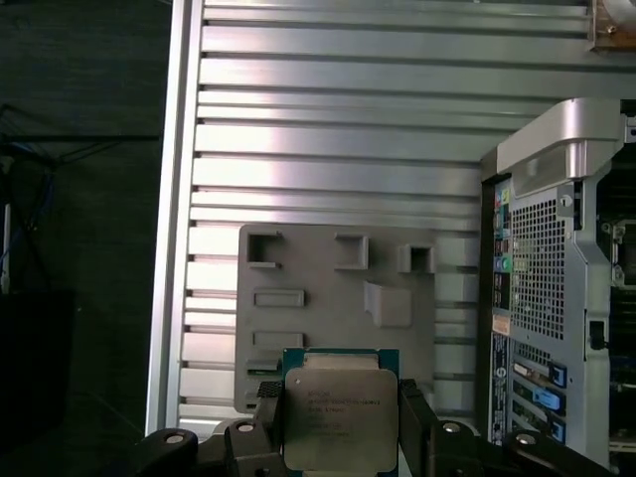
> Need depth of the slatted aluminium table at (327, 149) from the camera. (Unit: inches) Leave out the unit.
17.7
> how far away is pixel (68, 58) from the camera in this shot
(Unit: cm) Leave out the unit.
135.9
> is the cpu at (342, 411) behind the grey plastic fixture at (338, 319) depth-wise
No.
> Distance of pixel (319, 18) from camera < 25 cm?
No.
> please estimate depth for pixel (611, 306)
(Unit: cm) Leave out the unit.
41.2
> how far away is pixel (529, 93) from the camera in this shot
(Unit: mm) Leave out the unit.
449
